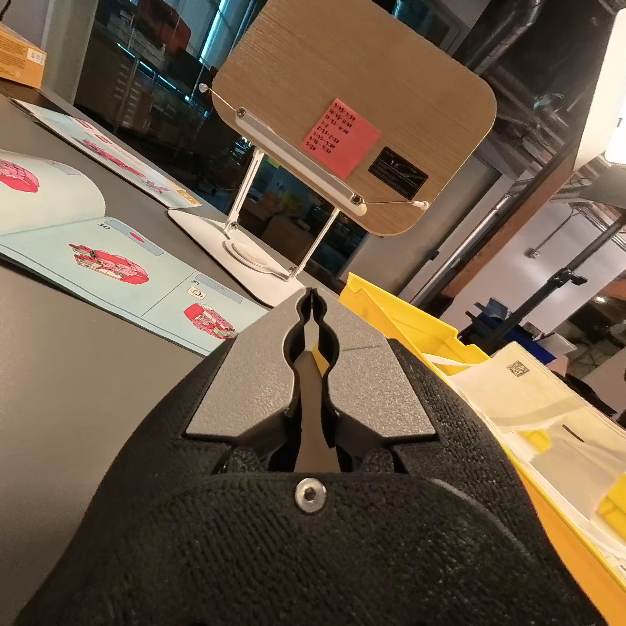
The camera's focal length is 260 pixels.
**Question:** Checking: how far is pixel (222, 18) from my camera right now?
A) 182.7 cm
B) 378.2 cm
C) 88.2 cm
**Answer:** B

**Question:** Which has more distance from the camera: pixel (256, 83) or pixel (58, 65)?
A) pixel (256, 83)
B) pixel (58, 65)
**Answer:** B

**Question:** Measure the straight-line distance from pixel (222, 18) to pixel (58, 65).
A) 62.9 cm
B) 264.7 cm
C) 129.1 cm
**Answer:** B

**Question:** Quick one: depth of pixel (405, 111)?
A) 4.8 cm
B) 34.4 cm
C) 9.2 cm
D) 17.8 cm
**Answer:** B

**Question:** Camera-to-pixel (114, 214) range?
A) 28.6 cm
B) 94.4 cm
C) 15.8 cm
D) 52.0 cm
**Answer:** A

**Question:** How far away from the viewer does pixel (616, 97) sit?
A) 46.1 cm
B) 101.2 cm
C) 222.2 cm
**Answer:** A

